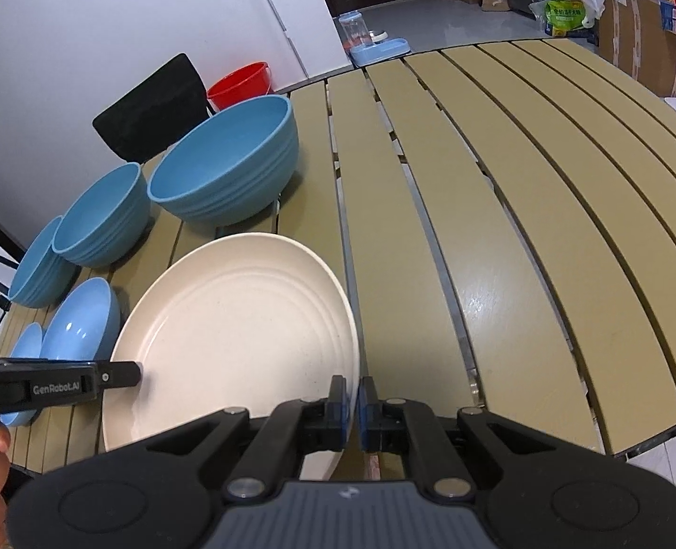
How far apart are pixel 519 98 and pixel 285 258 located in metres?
0.305

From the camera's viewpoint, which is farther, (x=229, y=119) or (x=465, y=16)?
(x=465, y=16)

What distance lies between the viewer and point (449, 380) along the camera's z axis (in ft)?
0.566

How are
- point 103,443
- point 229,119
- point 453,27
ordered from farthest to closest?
point 453,27
point 229,119
point 103,443

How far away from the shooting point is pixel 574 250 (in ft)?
0.619

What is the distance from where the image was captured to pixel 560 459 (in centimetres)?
5.3

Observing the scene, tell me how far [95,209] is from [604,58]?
2191 millimetres

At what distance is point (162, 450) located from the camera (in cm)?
6.6

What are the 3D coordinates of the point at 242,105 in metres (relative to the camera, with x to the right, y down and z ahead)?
(-0.097, -0.173, 0.320)

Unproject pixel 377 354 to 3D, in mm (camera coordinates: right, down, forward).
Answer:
(23, 45, 195)

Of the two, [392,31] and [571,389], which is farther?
[392,31]

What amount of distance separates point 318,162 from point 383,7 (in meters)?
3.659

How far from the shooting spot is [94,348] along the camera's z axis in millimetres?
285

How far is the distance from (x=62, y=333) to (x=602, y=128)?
1.991 feet

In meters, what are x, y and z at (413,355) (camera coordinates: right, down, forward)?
(0.042, 0.045, 0.188)

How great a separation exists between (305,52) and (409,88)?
4.741 feet

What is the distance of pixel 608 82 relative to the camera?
29.4cm

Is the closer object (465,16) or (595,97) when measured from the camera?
(595,97)

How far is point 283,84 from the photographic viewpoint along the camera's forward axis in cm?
162.4

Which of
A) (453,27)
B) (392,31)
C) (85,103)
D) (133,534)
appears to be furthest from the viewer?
(392,31)

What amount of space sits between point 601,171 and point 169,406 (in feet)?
1.192

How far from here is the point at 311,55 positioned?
4.953 ft

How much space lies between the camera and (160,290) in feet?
0.745
